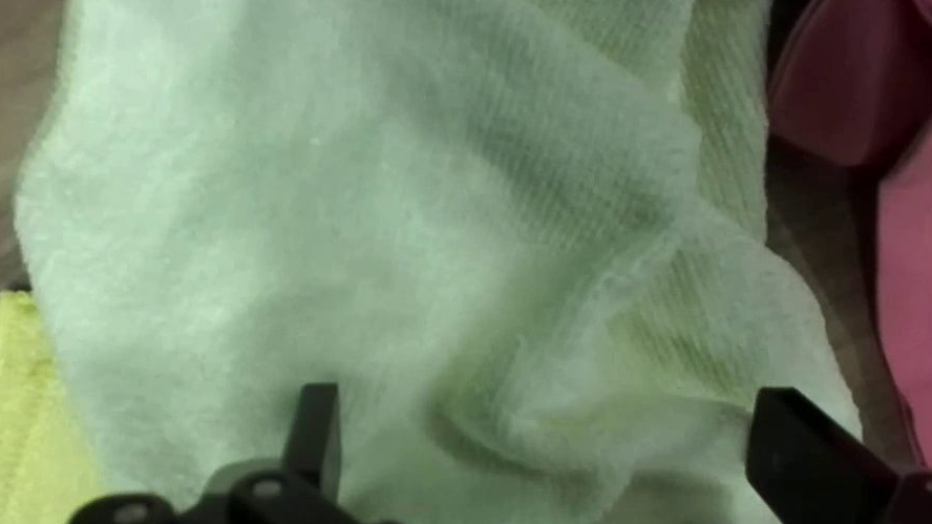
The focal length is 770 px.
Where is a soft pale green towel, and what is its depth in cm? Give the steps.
Position in the image: (358, 186)
Endpoints: (26, 264), (788, 264)
Apparent span = 788 − 26 = 762 px
Physical span ≈ 17.7 cm
Distance from the camera = focal length × physical span ÷ apparent span = 770 × 17.7 ÷ 762 = 17.9 cm
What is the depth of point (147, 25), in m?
0.191
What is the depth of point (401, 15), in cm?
16.7
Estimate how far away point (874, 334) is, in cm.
20.6
